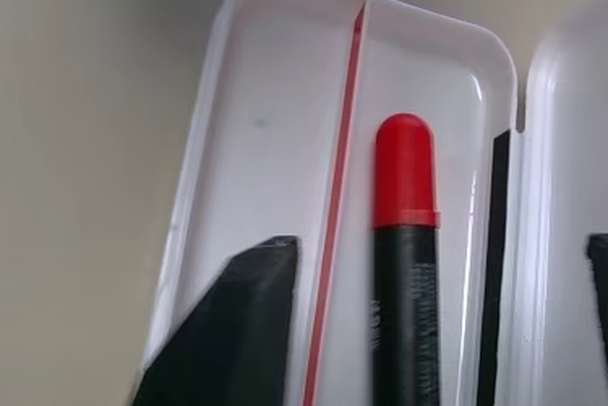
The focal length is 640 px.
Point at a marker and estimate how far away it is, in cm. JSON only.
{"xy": [404, 312], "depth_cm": 15.9}
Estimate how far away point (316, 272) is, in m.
0.166
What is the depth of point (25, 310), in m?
0.146
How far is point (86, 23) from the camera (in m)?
0.164
